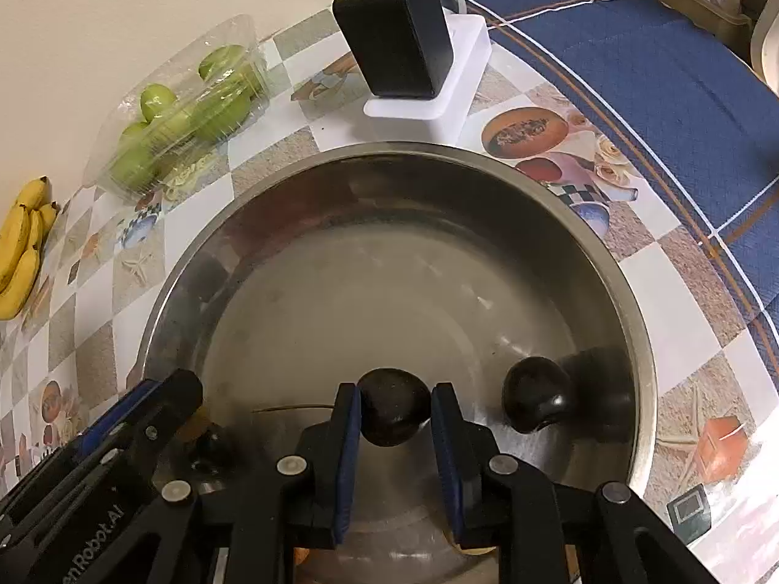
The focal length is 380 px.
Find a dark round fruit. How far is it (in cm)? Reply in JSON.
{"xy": [394, 395], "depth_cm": 12.3}
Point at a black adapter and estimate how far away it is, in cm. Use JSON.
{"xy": [387, 15], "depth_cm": 12.9}
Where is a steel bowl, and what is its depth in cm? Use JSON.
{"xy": [431, 262], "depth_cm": 17.3}
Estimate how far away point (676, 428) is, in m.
0.117
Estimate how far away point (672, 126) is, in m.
0.163
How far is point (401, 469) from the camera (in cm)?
14.8
